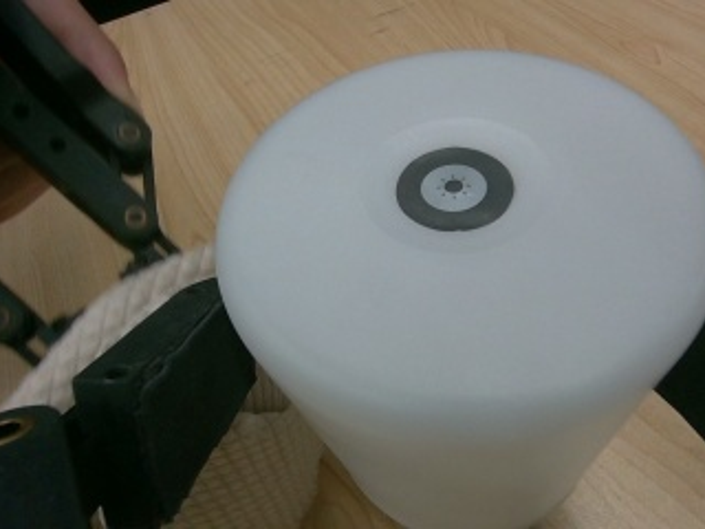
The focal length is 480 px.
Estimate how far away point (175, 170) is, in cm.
27.5
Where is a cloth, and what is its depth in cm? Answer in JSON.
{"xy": [113, 320], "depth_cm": 9.9}
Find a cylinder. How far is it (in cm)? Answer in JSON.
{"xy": [465, 289], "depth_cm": 6.3}
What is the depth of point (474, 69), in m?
0.089
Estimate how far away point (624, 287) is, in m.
0.063
